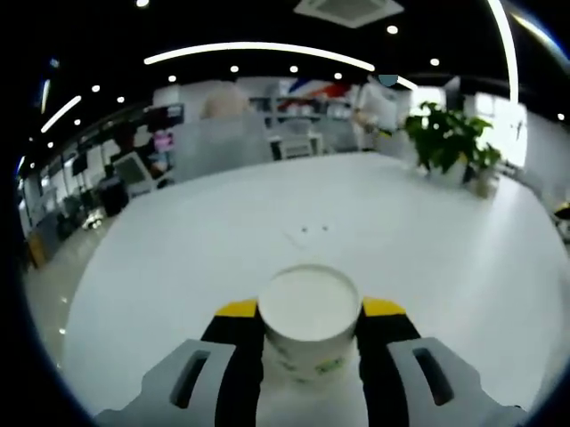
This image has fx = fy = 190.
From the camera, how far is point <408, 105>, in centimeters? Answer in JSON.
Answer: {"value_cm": 466.3}
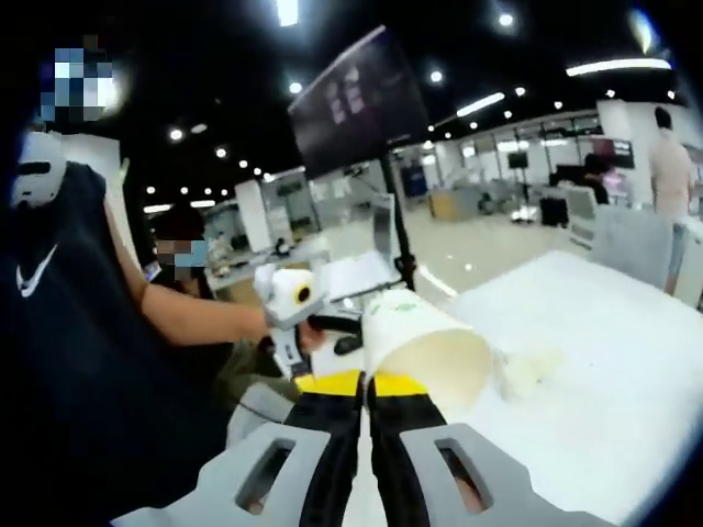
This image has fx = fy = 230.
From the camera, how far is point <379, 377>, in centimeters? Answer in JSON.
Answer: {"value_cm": 9.5}
